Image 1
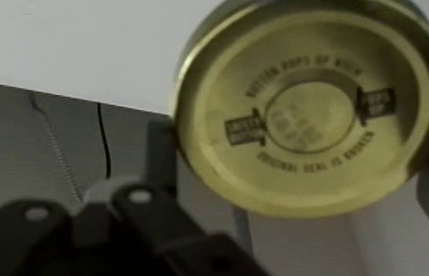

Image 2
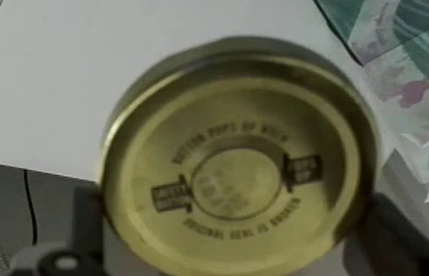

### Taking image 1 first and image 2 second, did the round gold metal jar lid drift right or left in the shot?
left

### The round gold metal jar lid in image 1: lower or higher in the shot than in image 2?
higher

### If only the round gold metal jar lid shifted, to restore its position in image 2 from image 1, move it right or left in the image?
left

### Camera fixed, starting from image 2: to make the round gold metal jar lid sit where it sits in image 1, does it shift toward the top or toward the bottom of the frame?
toward the top

